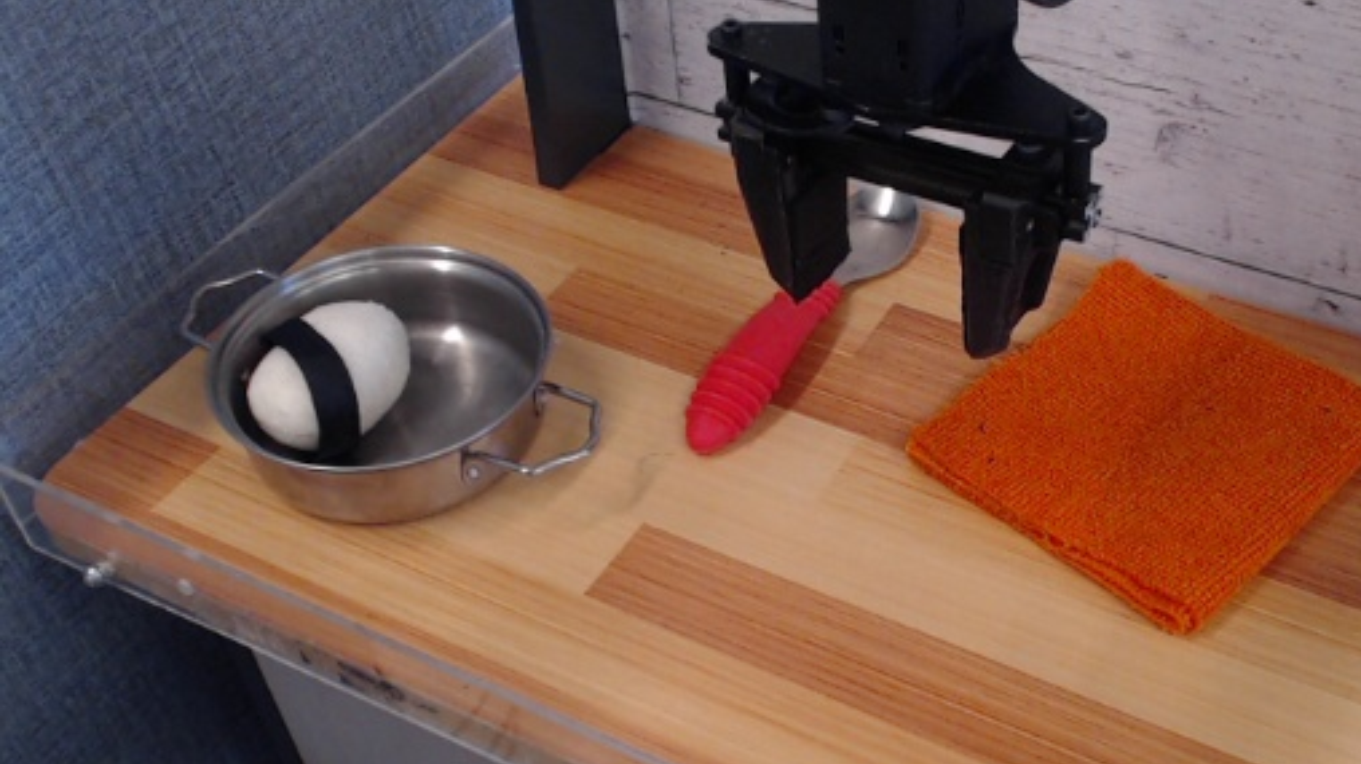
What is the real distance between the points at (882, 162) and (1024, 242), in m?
0.043
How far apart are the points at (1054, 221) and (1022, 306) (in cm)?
4.0
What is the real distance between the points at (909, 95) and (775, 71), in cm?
3.9
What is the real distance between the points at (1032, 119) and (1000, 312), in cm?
4.8
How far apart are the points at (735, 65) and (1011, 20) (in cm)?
6.8
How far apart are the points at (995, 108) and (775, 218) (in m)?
0.070
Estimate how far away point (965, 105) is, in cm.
36.9
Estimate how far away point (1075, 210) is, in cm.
36.9
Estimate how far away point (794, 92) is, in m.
0.400
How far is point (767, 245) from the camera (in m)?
0.420
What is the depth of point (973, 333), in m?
0.400
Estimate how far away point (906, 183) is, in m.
0.392
